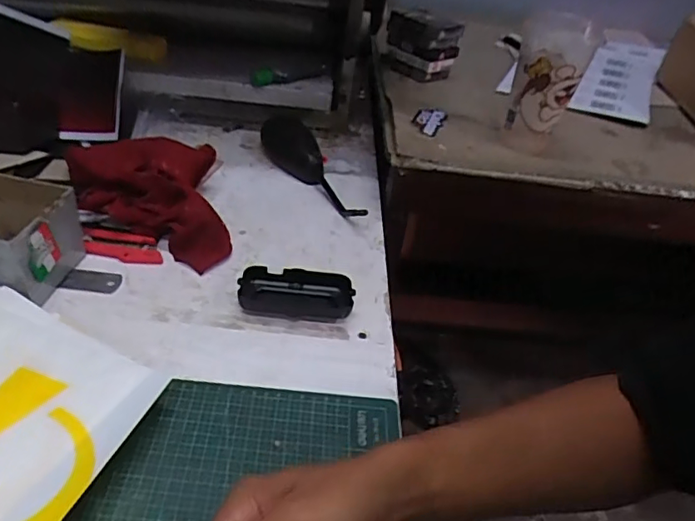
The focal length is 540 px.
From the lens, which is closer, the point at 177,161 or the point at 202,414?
the point at 202,414

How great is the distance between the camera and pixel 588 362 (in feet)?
5.37

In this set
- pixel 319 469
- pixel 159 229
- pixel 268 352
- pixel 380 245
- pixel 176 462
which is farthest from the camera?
pixel 380 245

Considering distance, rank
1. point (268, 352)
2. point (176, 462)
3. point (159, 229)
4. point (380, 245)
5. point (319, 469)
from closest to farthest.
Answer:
point (319, 469), point (176, 462), point (268, 352), point (159, 229), point (380, 245)

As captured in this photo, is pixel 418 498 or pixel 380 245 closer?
pixel 418 498

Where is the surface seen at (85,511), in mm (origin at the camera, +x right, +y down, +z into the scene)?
(-181, 174, 361)

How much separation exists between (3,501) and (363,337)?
321 mm

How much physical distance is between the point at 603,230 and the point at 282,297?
0.44m

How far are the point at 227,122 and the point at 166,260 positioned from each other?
420 millimetres

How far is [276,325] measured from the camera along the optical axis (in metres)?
0.53

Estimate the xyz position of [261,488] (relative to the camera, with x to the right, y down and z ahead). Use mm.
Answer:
(-50, 133, 313)

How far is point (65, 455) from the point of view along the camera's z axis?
35.6cm

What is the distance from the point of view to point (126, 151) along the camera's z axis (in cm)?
65.9

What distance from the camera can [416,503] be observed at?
33.4 cm

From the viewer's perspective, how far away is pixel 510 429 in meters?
0.38

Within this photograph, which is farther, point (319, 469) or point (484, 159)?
point (484, 159)

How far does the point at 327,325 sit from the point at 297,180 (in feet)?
1.01

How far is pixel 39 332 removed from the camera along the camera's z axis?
438mm

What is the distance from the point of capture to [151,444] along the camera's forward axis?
0.41m

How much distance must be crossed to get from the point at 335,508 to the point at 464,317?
95.3 centimetres

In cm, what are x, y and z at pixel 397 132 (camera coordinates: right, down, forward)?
(6.1, -15.9, 68.1)

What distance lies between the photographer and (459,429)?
0.37m

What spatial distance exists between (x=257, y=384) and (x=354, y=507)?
18.9 cm
